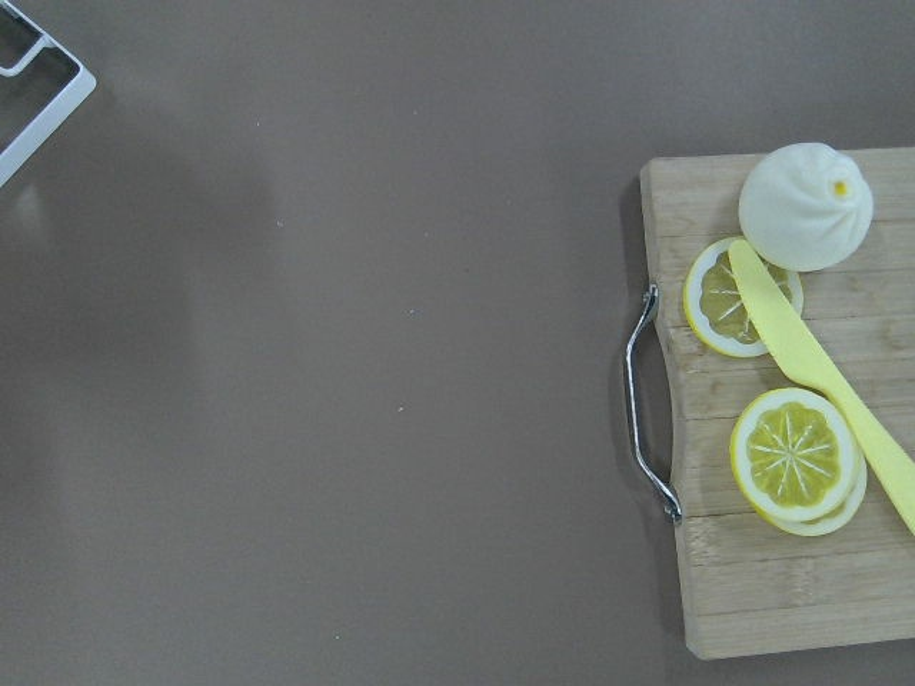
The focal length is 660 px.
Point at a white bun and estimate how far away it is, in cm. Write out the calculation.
Location: (807, 203)
Edge pixels: (746, 177), (865, 237)
Span in pixels = sqrt((865 - 746)^2 + (237 - 177)^2) = 133 px
True span: about 5.8 cm
Depth = focal length * true span / span in pixels = 660 * 5.8 / 133 = 28.8 cm
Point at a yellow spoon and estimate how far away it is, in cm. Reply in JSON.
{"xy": [815, 372], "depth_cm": 31.0}
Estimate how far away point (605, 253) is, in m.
0.34
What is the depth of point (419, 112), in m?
0.34
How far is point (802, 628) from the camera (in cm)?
30.6
